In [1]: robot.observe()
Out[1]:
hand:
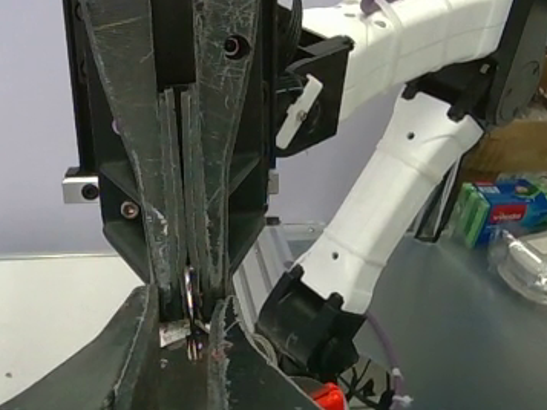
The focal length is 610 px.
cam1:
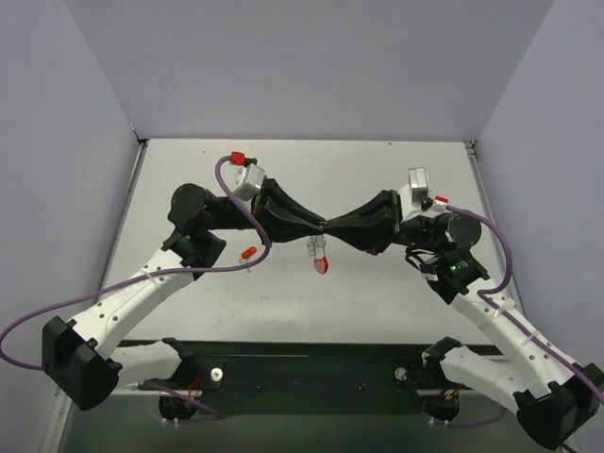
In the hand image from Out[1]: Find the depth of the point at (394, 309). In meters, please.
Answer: The point at (394, 309) lies at roughly 0.762 m from the camera.
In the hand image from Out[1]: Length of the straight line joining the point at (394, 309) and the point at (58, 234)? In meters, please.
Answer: The 3D distance between the point at (394, 309) and the point at (58, 234) comes to 0.457 m.
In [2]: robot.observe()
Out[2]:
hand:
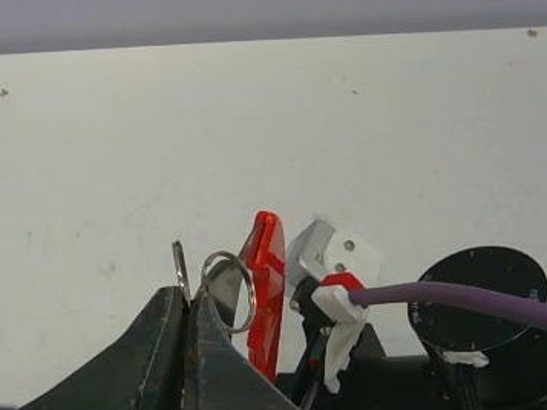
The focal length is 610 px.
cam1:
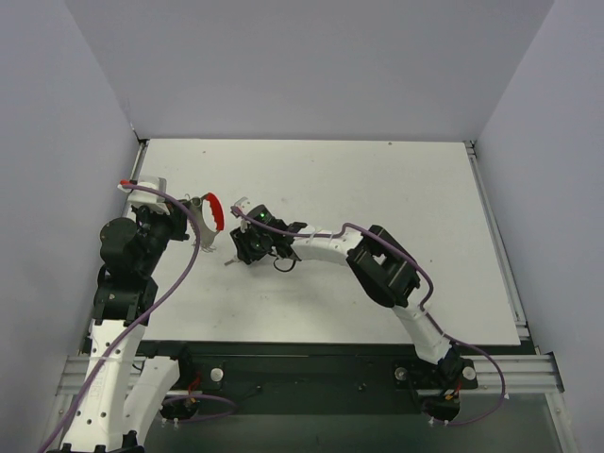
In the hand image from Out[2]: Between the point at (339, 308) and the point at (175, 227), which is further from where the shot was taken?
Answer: Comparing how far the point at (175, 227) and the point at (339, 308) are from the camera, the farther is the point at (175, 227).
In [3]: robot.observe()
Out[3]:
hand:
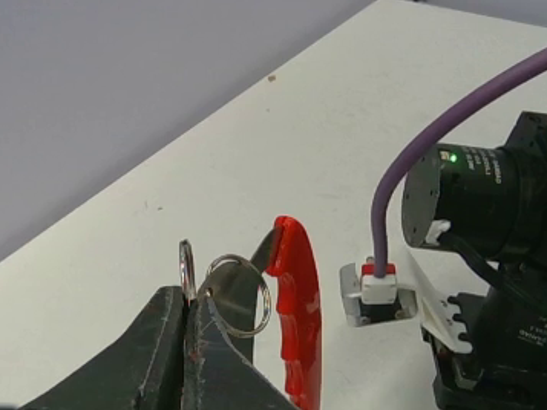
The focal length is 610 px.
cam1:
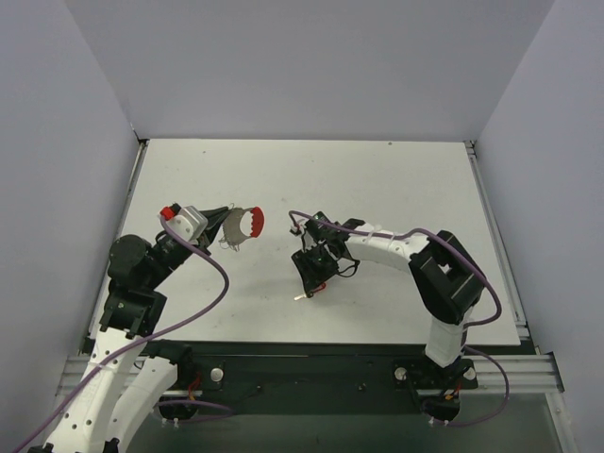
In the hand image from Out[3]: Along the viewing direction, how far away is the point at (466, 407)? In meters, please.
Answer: The depth of the point at (466, 407) is 0.353 m.
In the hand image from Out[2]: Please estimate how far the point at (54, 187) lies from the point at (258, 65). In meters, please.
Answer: Straight-line distance, the point at (54, 187) to the point at (258, 65): 0.271 m.
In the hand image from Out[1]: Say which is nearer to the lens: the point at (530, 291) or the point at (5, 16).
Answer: Depth-wise, of the point at (530, 291) and the point at (5, 16), the nearer is the point at (5, 16).
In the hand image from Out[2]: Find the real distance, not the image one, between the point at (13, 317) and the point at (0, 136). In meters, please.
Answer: As the crow flies, the point at (13, 317) to the point at (0, 136) is 0.195 m.
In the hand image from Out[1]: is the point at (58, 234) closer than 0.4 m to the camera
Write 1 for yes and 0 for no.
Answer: 0
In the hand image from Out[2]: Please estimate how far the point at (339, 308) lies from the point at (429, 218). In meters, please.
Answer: Going straight from the point at (339, 308) to the point at (429, 218) covers 0.329 m.
